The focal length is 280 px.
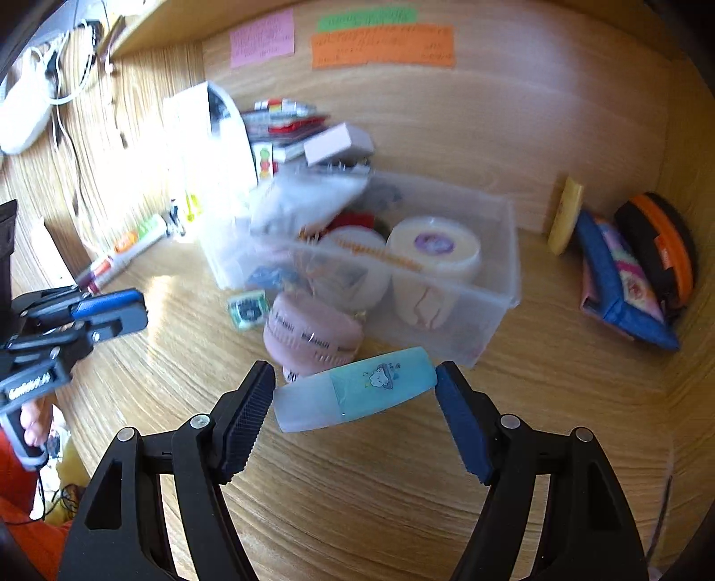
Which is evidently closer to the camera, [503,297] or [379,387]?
[379,387]

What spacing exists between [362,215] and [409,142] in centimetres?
18.0

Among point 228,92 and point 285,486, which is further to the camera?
point 228,92

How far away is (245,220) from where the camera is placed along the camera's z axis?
0.847ft

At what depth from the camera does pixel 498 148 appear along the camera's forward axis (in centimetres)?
29.1

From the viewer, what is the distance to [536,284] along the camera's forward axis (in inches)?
9.94

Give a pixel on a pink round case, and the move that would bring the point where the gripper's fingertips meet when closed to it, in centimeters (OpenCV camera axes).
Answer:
(310, 337), offset (-2.6, -1.4, 2.6)

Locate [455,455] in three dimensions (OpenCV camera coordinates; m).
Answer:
(0.062, 0.097, 0.142)

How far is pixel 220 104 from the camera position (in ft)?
0.864

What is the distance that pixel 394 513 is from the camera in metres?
0.119

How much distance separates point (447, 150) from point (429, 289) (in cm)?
27.5

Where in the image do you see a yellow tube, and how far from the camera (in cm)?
(565, 214), 25.4 cm

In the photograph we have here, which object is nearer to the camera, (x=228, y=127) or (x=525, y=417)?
(x=525, y=417)

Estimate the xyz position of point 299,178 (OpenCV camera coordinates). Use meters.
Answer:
(-0.049, -0.108, 0.230)

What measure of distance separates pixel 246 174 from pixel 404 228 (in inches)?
10.41

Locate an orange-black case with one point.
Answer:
[662,250]

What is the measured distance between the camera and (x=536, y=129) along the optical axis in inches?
9.71

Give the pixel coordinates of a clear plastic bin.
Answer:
(447, 277)

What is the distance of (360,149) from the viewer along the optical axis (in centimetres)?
33.9

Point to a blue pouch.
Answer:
(620, 286)

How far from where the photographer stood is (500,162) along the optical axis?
0.991 feet

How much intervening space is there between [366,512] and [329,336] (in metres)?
0.108
